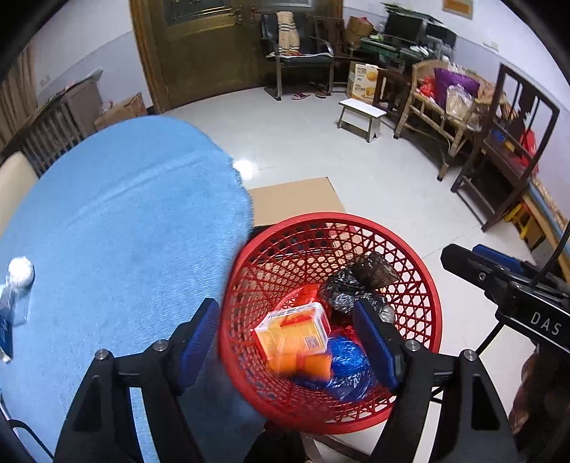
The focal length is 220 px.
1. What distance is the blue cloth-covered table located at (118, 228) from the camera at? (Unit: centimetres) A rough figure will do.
around 19 cm
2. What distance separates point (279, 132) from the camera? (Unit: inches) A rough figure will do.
around 54 in
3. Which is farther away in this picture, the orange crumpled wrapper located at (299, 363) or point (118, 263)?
the orange crumpled wrapper located at (299, 363)
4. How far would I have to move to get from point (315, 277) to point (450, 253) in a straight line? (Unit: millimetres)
around 221 mm
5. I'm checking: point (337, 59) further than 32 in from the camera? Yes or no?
yes
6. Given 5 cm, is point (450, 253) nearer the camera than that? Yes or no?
no
